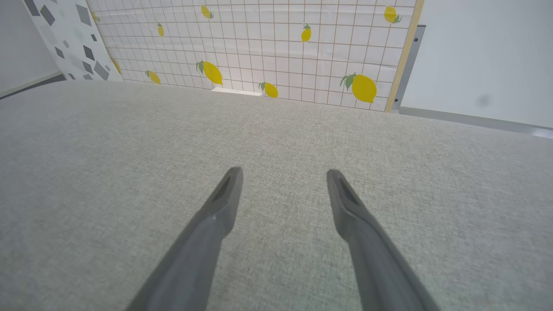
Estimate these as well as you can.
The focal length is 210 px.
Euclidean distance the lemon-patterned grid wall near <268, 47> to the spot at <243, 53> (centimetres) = 10.1
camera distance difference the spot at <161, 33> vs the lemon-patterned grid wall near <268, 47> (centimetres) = 10.9
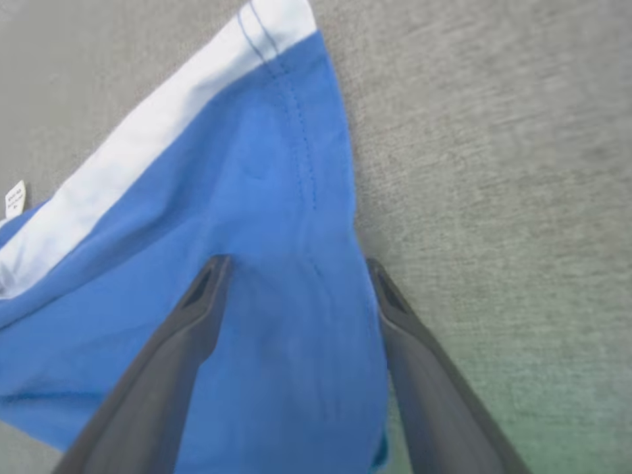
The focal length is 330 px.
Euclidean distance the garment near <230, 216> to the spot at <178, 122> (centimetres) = 3.8
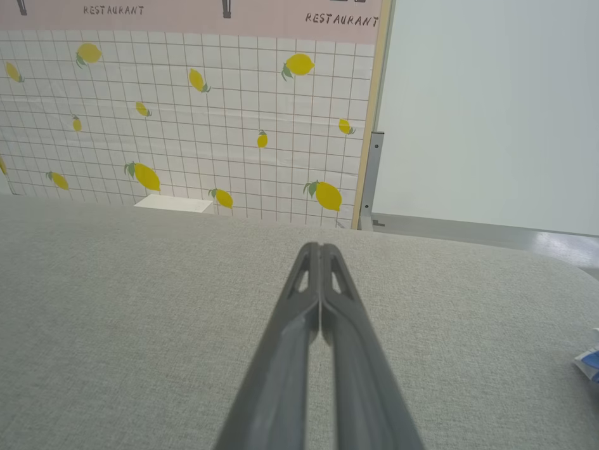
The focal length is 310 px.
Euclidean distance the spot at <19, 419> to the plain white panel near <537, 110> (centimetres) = 121.3
